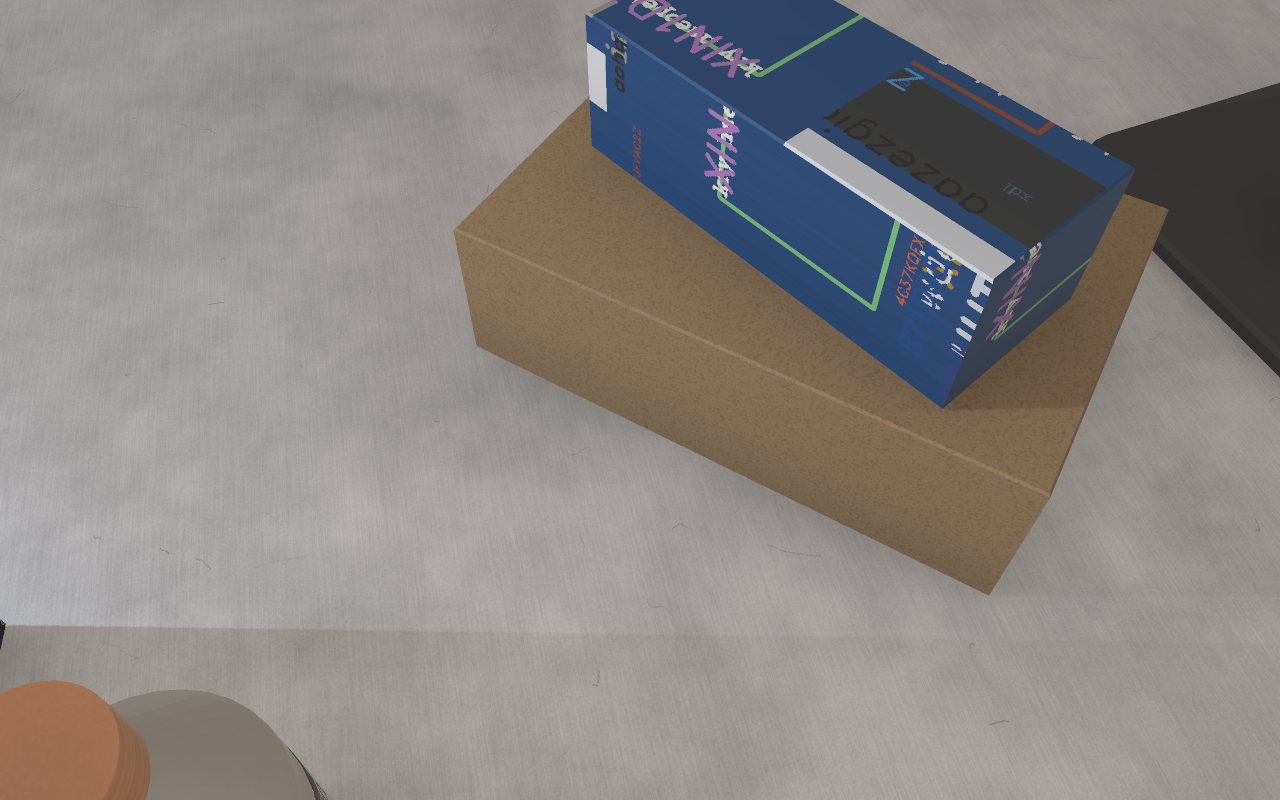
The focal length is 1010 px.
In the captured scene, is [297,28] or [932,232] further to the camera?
[297,28]

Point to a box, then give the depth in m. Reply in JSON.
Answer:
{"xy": [854, 173], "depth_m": 0.290}

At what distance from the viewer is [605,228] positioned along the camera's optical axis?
0.358m

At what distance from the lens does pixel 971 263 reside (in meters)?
0.269

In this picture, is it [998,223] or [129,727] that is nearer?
[129,727]

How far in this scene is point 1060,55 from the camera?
53.0 centimetres

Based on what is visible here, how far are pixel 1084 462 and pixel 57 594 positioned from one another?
36.9 cm

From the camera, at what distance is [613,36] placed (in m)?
0.335

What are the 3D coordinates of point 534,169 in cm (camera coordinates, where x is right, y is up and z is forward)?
(-3.9, 8.6, 37.7)

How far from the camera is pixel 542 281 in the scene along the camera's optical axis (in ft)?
1.155

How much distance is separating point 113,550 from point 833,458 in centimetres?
25.2

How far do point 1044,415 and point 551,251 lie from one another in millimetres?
170

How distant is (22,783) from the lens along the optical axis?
0.522 feet

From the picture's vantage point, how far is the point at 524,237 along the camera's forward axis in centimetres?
35.6

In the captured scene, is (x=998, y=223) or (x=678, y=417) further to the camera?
(x=678, y=417)

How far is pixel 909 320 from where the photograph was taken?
29.9 centimetres

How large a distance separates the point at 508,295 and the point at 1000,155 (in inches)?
6.85

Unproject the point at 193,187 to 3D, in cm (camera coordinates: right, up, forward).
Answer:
(-20.7, 9.8, 46.8)
